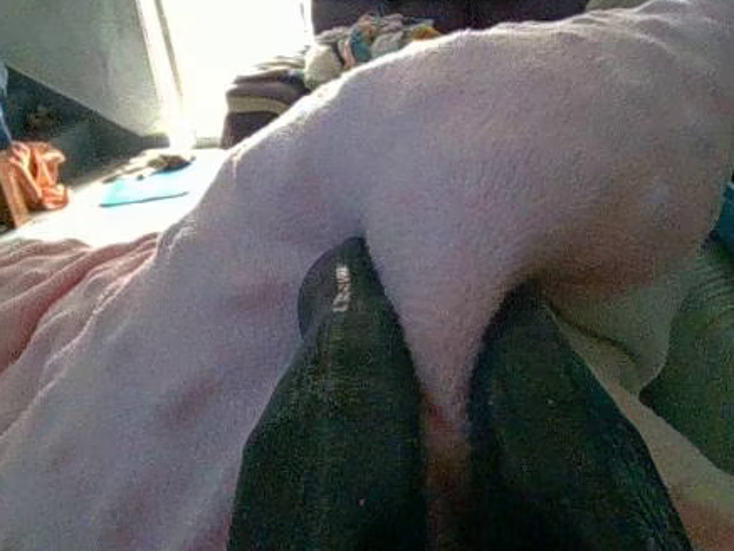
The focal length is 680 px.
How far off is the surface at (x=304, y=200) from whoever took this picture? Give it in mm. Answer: ~104 mm
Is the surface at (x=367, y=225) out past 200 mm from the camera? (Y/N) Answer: N
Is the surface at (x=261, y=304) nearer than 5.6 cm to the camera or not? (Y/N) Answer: N
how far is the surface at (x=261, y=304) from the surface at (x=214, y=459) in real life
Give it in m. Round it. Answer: ~0.02 m
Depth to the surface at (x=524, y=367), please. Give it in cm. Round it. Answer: ~7 cm
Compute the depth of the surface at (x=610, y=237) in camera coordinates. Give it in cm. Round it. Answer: ~9 cm
